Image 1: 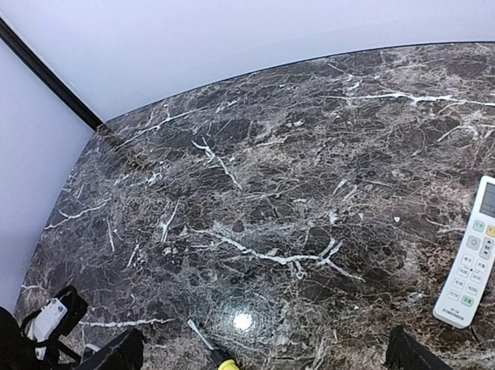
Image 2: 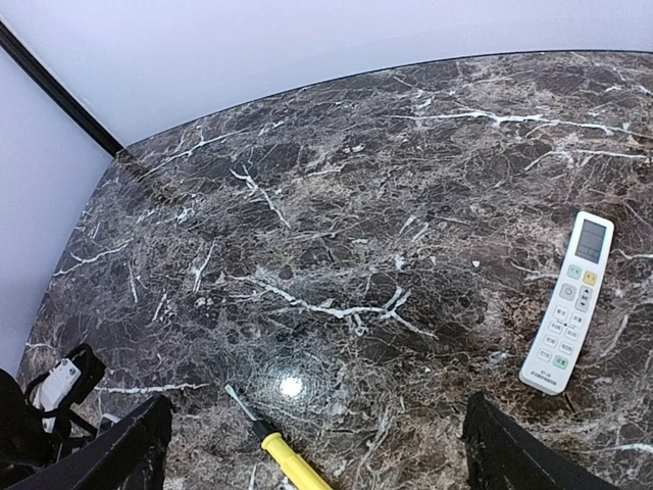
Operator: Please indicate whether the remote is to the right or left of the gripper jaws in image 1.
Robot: right
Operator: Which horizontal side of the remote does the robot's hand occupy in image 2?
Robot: left
